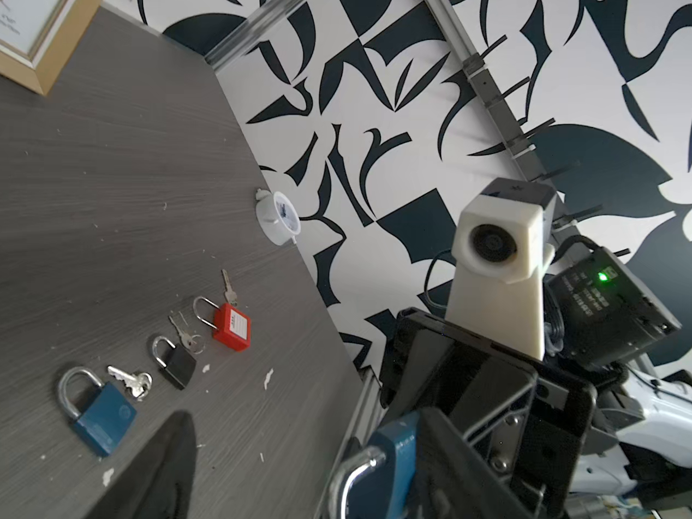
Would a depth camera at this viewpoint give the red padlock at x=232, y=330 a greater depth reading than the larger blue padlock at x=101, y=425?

yes

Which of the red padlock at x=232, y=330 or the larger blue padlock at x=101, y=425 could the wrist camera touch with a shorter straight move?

the larger blue padlock

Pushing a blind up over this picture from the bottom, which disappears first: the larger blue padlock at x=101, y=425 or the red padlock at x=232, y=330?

the larger blue padlock

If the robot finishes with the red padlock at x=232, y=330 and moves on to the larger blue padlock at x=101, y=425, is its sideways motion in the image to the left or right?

left

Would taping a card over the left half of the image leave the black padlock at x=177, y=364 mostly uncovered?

no

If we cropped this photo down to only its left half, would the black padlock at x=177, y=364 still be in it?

yes

